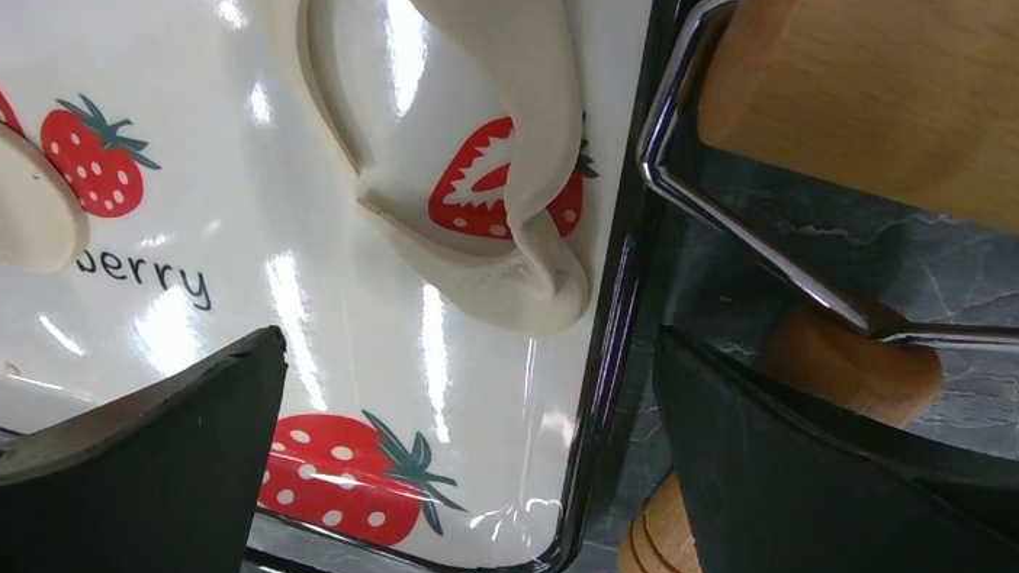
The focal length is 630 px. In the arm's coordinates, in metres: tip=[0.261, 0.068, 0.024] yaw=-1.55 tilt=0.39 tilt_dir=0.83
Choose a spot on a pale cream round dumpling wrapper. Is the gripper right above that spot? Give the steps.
Pale cream round dumpling wrapper: pixel (7, 203)
Spot straight below the gripper: (474, 326)
Gap right in the picture ≈ -0.152 m
Gap up in the picture ≈ 0.006 m
Picture right, in the arm's axes = (cos(yaw), sin(yaw)) = (cos(-1.55), sin(-1.55)) = (0.021, -1.000)
Picture up, in the arm's axes = (-sin(yaw), cos(yaw)) = (1.000, 0.021)
Move = gap right × picture right + gap up × picture up = -0.152 × (0.021, -1.000) + 0.006 × (1.000, 0.021) = (0.003, 0.152) m
New position = tip + move = (0.261, 0.068) + (0.003, 0.152) = (0.264, 0.220) m
Length of the move = √(0.003² + 0.152²) = 0.152 m
Lined up (within 0.02 m)? 0.152 ≥ 0.02, so no
